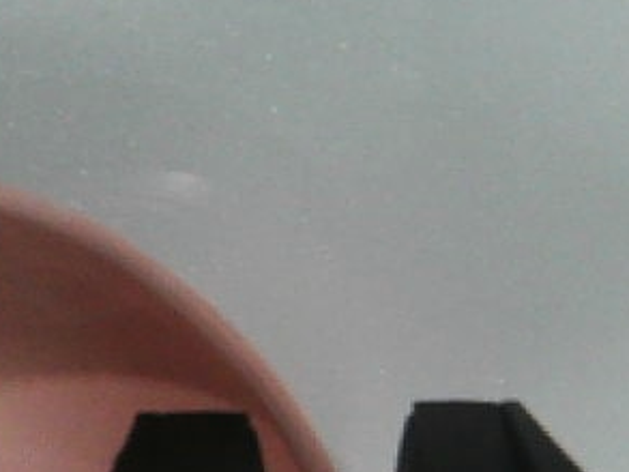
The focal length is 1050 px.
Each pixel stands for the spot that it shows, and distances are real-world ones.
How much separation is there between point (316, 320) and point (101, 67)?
5.7 cm

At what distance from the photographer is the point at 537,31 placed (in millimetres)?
172

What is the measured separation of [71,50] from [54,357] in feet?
0.173

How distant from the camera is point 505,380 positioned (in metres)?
0.175

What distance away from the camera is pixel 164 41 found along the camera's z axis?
178 mm

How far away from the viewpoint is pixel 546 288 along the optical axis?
0.571ft

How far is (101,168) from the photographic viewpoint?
0.180 metres

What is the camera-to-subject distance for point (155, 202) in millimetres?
179

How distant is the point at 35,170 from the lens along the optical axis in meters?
0.181

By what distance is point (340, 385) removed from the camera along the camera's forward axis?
0.585 feet

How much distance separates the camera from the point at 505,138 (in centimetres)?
17.4

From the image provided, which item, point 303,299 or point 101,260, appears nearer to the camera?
point 101,260

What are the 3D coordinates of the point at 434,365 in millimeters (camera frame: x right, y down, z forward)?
(20, 22, 177)

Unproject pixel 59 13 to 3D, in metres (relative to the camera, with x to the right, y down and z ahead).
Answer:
(-0.044, -0.038, 0.180)

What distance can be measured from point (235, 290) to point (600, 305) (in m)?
0.061

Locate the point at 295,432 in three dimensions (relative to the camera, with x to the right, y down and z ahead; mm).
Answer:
(-3, 32, 170)

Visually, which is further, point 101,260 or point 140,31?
point 140,31

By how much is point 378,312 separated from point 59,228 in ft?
0.179

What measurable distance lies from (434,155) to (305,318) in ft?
0.115

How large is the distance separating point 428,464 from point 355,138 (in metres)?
0.084
